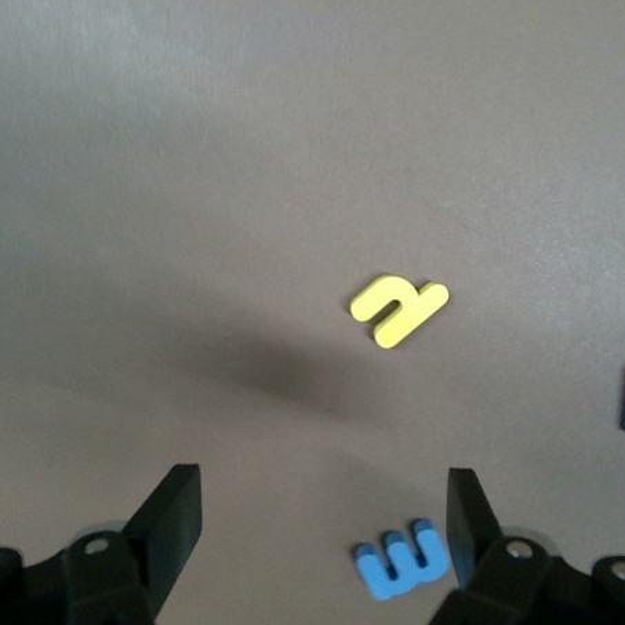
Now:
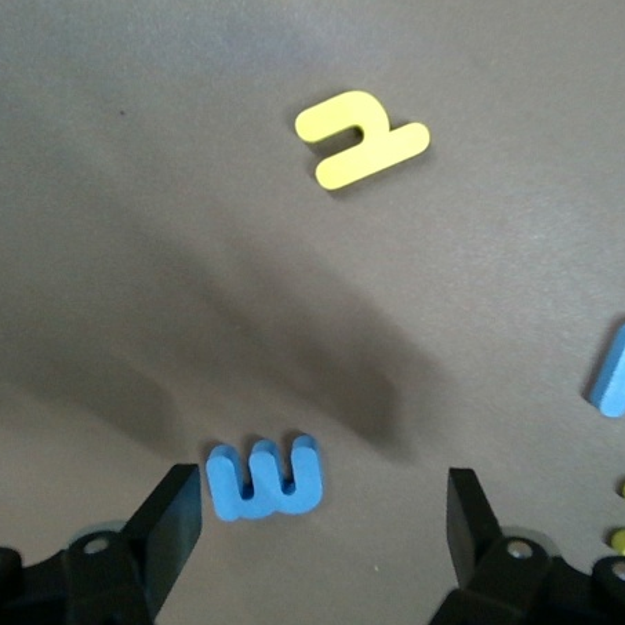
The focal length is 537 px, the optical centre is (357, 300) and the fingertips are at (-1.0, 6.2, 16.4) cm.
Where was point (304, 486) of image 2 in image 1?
[432, 558]
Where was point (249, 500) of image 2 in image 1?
[395, 580]
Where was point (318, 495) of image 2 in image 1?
[445, 562]
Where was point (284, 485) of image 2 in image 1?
[418, 561]
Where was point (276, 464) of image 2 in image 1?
[407, 547]
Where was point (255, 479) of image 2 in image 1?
[396, 563]
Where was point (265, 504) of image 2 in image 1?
[408, 579]
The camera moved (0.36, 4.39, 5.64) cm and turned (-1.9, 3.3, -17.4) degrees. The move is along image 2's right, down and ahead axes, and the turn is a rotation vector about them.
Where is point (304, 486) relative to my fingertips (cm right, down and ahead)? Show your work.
In image 1: (432, 558)
Lens distortion: small
Corrected for the turn = (432, 558) rotated by (1.9, -3.3, 17.4) degrees = (324, 542)
Disparity in y = 542 - 486 = 56 px
Pixels from centre = 542 - 300 = 242 px
Depth = (focal length * move down - pixels from centre * move ahead) / disparity = (537 * 4.39 - 242 * 5.64) / 56 = (2357.43 - 1364.88) / 56 = 992.55 / 56 = 17.7 cm
Right of the camera = (x - centre x) * depth / focal length = (304 - 357) * 17.7 / 537 = -1.7 cm
Down from the camera = (y - centre y) * depth / focal length = (486 - 300) * 17.7 / 537 = 6.1 cm
Offset = (right, down, depth) - fingertips = (-1.7, 6.1, 17.7) - (-1.0, 6.2, 16.4) = (-0.7, -0.1, 1.3) cm
Would closing now pinch that exact spot? maybe
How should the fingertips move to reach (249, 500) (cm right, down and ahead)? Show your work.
In image 1: (395, 580)
Lens distortion: small
Corrected for the turn = (395, 580) rotated by (1.9, -3.3, 17.4) degrees = (283, 552)
Disparity in y = 552 - 500 = 52 px
Pixels from centre = 552 - 300 = 252 px
Depth = (focal length * move down - pixels from centre * move ahead) / disparity = (537 * 4.39 - 252 * 5.64) / 52 = (2357.43 - 1421.28) / 52 = 936.15 / 52 = 18.0 cm
Right of the camera = (x - centre x) * depth / focal length = (249 - 357) * 18.0 / 537 = -3.6 cm
Down from the camera = (y - centre y) * depth / focal length = (500 - 300) * 18.0 / 537 = 6.7 cm
Offset = (right, down, depth) - fingertips = (-3.6, 6.7, 18.0) - (-1.0, 6.2, 16.4) = (-2.6, 0.5, 1.6) cm
Would closing now pinch that exact spot? no
